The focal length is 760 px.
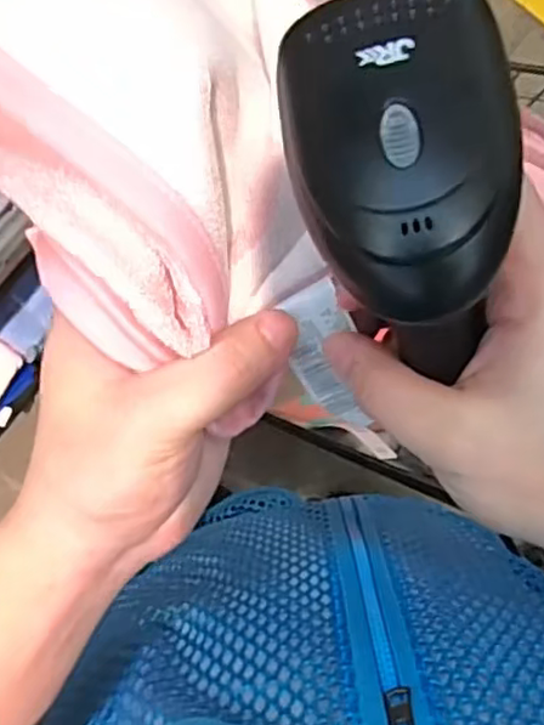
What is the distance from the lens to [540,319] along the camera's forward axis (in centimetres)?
22.9

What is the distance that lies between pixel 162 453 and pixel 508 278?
0.127 meters

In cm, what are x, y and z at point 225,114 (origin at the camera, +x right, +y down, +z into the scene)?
(-1.6, -8.7, 28.2)

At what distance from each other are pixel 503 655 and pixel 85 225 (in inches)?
8.41

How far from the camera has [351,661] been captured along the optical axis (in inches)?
11.20

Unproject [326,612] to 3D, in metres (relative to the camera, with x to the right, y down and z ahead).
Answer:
(0.023, 0.108, 0.318)

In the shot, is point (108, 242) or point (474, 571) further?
point (474, 571)

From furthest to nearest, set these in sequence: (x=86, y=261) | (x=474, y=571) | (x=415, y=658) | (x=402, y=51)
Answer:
(x=474, y=571) > (x=415, y=658) > (x=86, y=261) > (x=402, y=51)

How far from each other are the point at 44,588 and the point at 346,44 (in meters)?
0.210

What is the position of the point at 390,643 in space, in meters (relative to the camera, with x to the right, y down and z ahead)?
(0.047, 0.111, 0.291)

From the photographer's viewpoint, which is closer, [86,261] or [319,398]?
[86,261]

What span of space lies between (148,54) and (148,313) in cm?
8.5

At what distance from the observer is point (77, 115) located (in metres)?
0.250

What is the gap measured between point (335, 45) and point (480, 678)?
0.217 m

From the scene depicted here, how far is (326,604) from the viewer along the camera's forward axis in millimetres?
324

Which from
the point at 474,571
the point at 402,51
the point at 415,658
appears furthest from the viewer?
the point at 474,571

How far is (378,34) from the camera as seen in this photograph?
21.5cm

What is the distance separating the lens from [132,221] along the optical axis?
0.251 meters

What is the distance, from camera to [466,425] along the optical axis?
23.5cm

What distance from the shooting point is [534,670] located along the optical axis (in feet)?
0.867

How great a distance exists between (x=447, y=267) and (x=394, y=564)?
0.188 m

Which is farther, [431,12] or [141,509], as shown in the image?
[141,509]

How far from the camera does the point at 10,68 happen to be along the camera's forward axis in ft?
0.820
